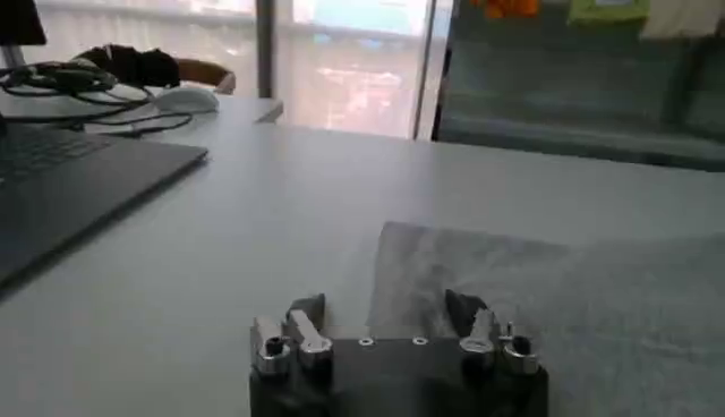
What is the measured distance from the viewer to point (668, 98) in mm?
1380

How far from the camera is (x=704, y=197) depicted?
48.0 cm

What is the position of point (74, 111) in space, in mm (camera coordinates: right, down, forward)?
(-439, -154, 561)

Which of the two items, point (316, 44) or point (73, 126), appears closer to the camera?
point (73, 126)

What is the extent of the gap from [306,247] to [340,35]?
60.36 inches

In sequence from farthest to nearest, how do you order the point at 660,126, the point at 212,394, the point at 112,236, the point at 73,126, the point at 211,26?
the point at 211,26
the point at 660,126
the point at 73,126
the point at 112,236
the point at 212,394

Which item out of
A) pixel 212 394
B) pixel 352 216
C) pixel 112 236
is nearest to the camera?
pixel 212 394

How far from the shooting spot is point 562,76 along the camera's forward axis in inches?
54.84

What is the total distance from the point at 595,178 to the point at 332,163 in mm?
360

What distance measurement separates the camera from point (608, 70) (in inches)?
54.00

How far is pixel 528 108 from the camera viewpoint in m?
1.332

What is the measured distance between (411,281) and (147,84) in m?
1.613

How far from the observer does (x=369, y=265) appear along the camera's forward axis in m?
0.272

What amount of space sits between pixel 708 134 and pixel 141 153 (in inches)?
63.08

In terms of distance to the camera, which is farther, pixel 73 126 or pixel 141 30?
pixel 141 30

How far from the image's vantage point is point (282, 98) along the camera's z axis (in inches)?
68.60

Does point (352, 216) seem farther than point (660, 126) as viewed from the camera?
No

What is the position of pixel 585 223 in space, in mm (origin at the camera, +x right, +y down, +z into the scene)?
(222, 11, 373)

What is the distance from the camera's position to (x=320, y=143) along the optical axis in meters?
0.539

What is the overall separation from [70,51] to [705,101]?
8.644 ft

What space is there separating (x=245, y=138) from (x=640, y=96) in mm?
1529

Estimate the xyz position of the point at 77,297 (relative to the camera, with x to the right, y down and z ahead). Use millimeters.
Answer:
(-166, 49, 215)

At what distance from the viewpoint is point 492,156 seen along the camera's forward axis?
0.558m
